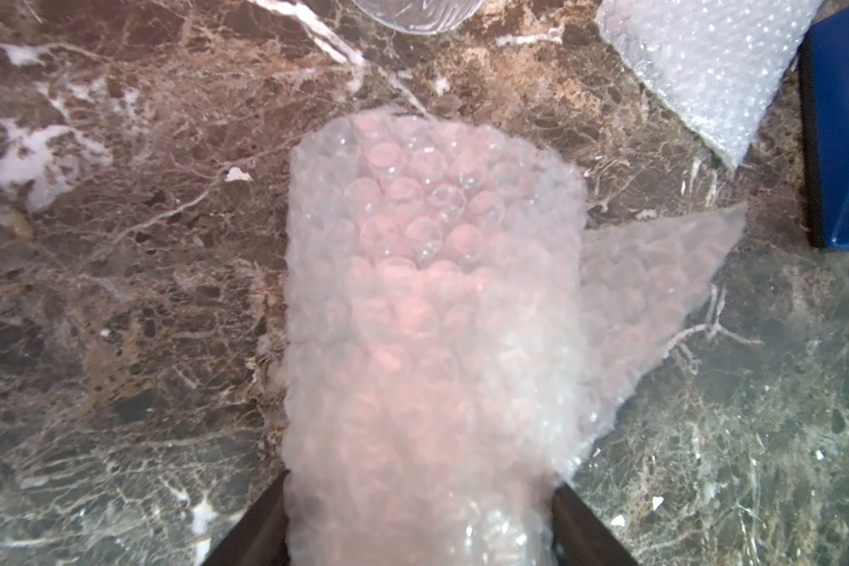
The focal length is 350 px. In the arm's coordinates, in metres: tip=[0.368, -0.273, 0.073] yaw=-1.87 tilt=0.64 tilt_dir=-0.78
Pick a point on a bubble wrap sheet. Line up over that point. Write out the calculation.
Bubble wrap sheet: pixel (707, 43)
Spot straight below the gripper: (371, 427)
Offset right in the image: about 0.200 m
Offset up in the image: about 0.199 m
Image right, in the arm's axes = (cos(yaw), sin(yaw)) = (cos(-1.87), sin(-1.87)) = (-0.295, -0.956)
Image up, in the arm's axes = (-sin(yaw), cos(yaw)) = (0.956, -0.295)
Move = offset right * image right + offset up * image up = 0.200 * (-0.295, -0.956) + 0.199 * (0.956, -0.295) = (0.131, -0.250) m
Target = tip + move = (0.368, -0.273) + (0.131, -0.250) = (0.499, -0.523) m
Distance to move = sqrt(0.131^2 + (-0.250)^2) = 0.282 m
Already lined up (within 0.02 m)? 0.282 >= 0.02, so no
